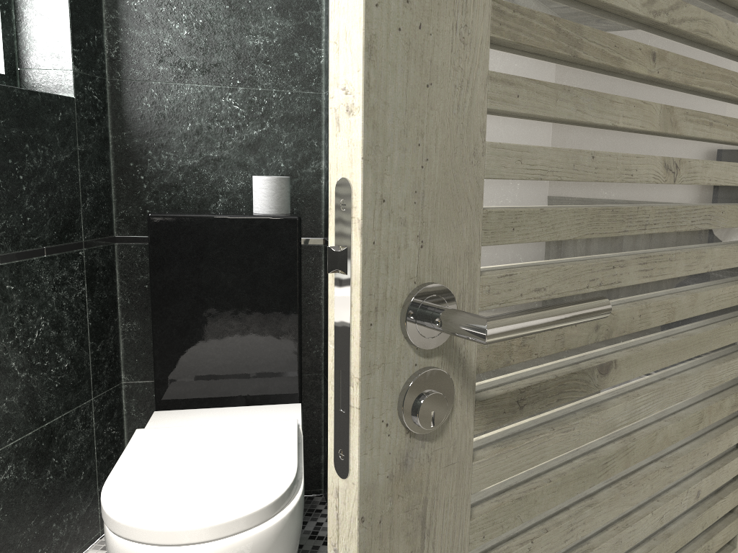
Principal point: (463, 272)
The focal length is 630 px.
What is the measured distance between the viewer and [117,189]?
7.39 feet

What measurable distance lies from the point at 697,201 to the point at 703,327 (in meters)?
0.21

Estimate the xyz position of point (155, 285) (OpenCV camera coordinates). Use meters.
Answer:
(-1.03, 0.05, 2.11)

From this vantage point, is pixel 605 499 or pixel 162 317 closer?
pixel 605 499

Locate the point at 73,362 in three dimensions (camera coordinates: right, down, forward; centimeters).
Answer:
(-129, 30, 208)

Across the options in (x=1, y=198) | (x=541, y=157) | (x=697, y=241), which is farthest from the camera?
(x=1, y=198)

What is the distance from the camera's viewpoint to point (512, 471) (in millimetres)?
702

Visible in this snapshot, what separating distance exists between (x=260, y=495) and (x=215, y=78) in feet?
4.90

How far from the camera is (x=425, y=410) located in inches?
22.8

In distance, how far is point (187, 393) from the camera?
7.19ft

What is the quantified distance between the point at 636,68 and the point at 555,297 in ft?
0.97

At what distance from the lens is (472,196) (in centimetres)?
60

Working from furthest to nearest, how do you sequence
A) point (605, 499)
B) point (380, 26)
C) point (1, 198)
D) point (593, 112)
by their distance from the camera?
point (1, 198)
point (605, 499)
point (593, 112)
point (380, 26)

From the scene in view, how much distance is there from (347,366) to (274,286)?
1754mm

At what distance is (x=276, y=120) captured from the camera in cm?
235

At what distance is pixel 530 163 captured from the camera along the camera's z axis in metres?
0.65

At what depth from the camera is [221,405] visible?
2.23 meters

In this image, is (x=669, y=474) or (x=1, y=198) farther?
(x=1, y=198)

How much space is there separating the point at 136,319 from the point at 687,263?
2.11 m

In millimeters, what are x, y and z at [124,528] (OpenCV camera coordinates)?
(-775, 588, 1438)

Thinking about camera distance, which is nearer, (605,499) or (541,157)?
(541,157)

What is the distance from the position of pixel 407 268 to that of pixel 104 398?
2152 mm

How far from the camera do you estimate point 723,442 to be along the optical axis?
1.09 metres
